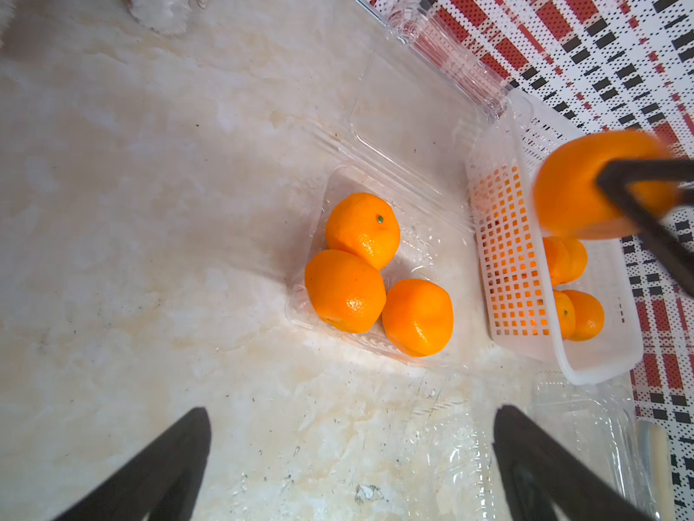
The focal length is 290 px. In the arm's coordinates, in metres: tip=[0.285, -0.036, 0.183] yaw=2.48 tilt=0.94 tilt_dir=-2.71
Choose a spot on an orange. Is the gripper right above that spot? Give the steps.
Orange: at (345, 285)
Spot straight below the gripper: (240, 389)
Gap right in the image ≈ 0.060 m
Gap up in the image ≈ 0.073 m
Image right, in the arm's axes = (cos(yaw), sin(yaw)) = (cos(2.48), sin(2.48)) = (-0.789, 0.614)
Image up, in the arm's axes = (-sin(yaw), cos(yaw)) = (-0.614, -0.789)
Move = gap right · image right + gap up · image up = 0.060 · (-0.789, 0.614) + 0.073 · (-0.614, -0.789) = (-0.092, -0.021) m
New position = tip + move = (0.285, -0.036) + (-0.092, -0.021) = (0.193, -0.057) m
Distance to move = √((-0.092)² + (-0.021)²) = 0.094 m
Lined up (within 0.02 m)? 0.094 ≥ 0.02, so no
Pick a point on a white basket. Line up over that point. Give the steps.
White basket: at (513, 259)
Spot straight below the gripper: (240, 389)
Gap right in the image ≈ 0.301 m
Gap up in the image ≈ 0.132 m
Image right, in the arm's axes = (cos(yaw), sin(yaw)) = (cos(2.48), sin(2.48)) = (-0.789, 0.614)
Image up, in the arm's axes = (-sin(yaw), cos(yaw)) = (-0.614, -0.789)
Move = gap right · image right + gap up · image up = 0.301 · (-0.789, 0.614) + 0.132 · (-0.614, -0.789) = (-0.319, 0.081) m
New position = tip + move = (0.285, -0.036) + (-0.319, 0.081) = (-0.034, 0.045) m
Distance to move = √((-0.319)² + 0.081²) = 0.329 m
Lined up before moving (within 0.02 m)? 0.329 ≥ 0.02, so no
